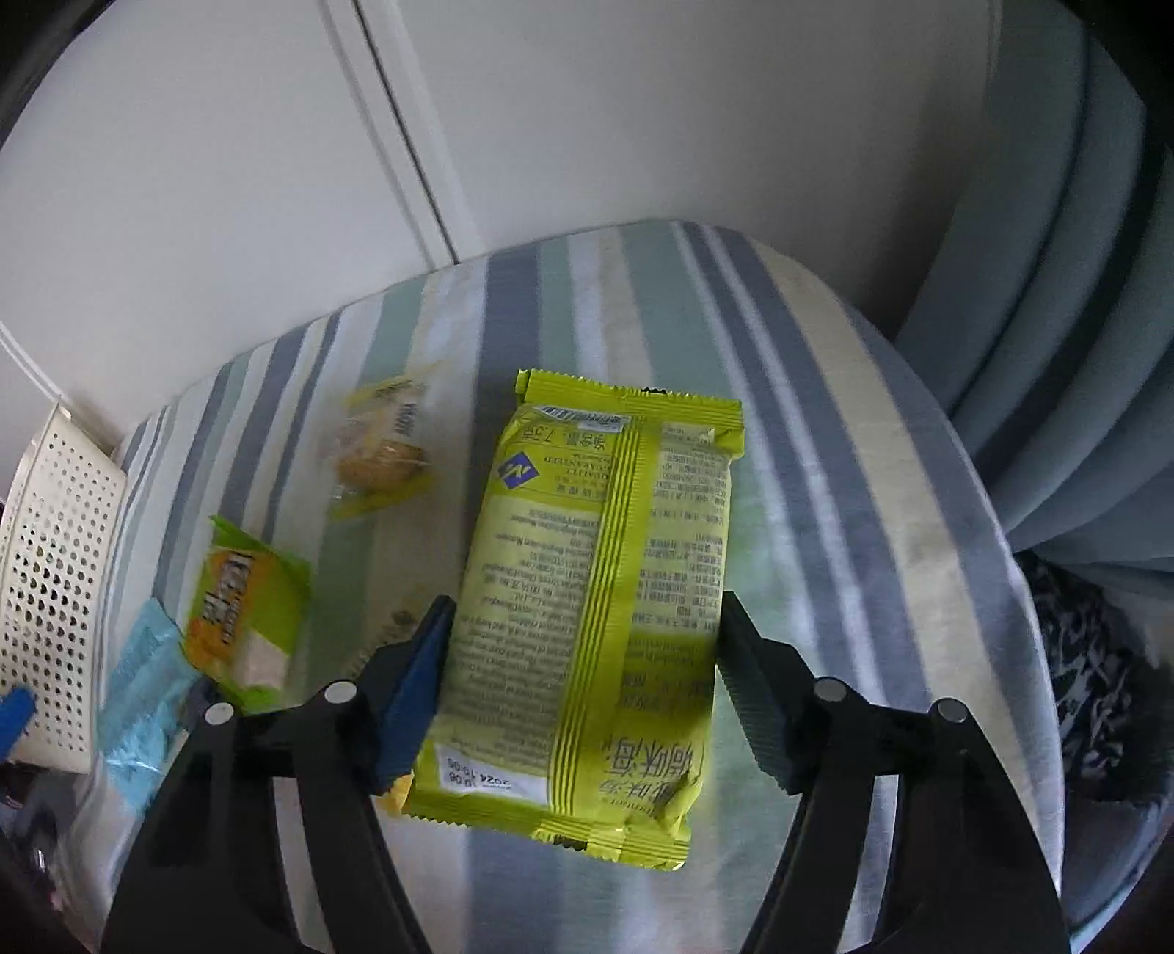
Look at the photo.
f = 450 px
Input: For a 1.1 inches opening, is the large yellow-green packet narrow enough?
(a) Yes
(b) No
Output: (b) No
